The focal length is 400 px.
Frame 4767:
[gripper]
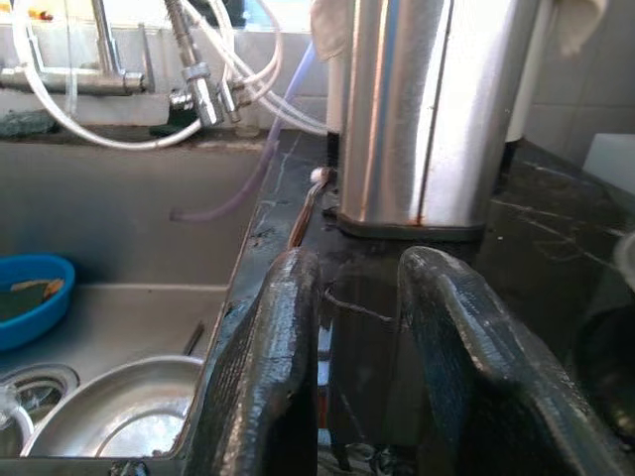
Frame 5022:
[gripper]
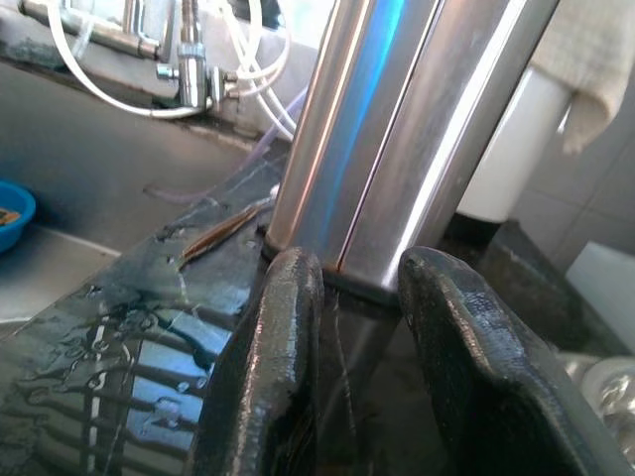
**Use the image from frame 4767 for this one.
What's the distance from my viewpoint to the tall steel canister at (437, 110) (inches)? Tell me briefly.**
I'd estimate 9.6 in.

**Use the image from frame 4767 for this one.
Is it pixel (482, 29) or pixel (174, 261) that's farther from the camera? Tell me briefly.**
Pixel (174, 261) is deeper.

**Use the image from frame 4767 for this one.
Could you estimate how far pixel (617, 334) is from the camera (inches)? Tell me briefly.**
Roughly 7.9 in from the viewpoint.

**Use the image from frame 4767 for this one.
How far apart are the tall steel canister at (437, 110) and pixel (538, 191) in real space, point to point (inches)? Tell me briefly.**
7.9 in

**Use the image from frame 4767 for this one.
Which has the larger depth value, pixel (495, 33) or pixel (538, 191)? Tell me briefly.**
Pixel (538, 191), it's more distant.

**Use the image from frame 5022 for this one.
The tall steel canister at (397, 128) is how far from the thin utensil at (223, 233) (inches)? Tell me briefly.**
Approximately 5.3 in.

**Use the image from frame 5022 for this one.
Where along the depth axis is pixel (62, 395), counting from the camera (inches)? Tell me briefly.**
Close to 5.5 in.

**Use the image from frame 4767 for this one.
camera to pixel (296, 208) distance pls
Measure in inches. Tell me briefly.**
Depth: 12.7 in.

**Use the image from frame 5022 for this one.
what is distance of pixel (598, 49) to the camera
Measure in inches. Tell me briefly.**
Depth: 13.0 in.

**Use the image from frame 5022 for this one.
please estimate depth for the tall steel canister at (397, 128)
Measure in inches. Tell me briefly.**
Maybe 8.5 in.

